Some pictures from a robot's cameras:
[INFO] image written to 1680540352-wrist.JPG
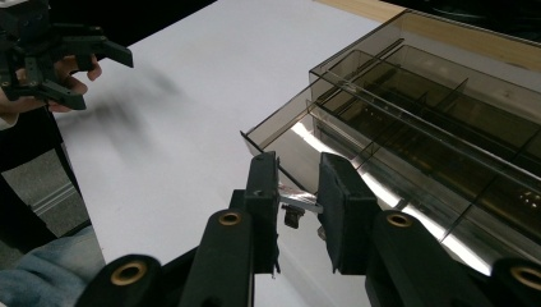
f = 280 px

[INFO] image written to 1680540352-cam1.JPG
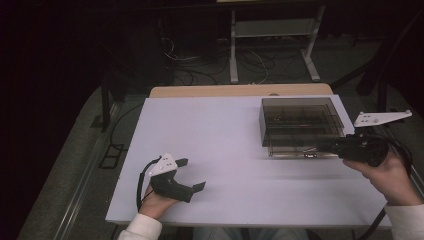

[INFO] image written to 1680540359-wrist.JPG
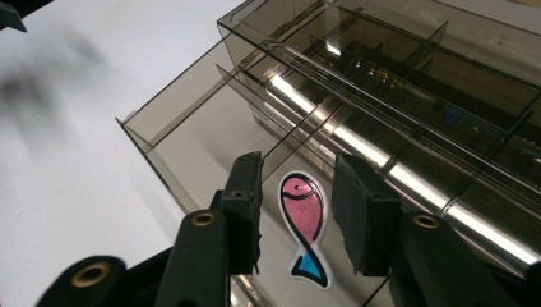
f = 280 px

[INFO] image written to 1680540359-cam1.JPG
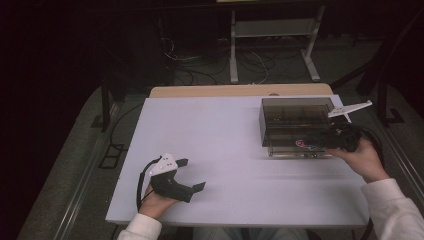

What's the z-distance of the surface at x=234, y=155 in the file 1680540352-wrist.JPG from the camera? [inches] 13.4 inches
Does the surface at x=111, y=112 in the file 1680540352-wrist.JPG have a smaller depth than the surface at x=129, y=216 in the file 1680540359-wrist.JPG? no
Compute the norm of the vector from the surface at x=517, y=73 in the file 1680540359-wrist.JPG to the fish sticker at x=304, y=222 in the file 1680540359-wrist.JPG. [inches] 7.2 inches
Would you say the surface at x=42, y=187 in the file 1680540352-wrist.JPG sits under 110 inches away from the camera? yes
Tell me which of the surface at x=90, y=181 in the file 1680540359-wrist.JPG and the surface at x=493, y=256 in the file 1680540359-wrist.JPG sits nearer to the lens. the surface at x=493, y=256 in the file 1680540359-wrist.JPG
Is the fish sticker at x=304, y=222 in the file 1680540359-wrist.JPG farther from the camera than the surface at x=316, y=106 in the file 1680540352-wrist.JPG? no
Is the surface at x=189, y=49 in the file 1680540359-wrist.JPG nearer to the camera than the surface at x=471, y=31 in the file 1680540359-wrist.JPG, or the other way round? the surface at x=471, y=31 in the file 1680540359-wrist.JPG
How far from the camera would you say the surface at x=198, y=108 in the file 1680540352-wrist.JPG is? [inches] 16.1 inches
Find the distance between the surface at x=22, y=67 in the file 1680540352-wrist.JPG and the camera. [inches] 12.9 inches
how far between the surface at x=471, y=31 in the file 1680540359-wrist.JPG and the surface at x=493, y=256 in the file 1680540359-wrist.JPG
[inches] 5.6 inches
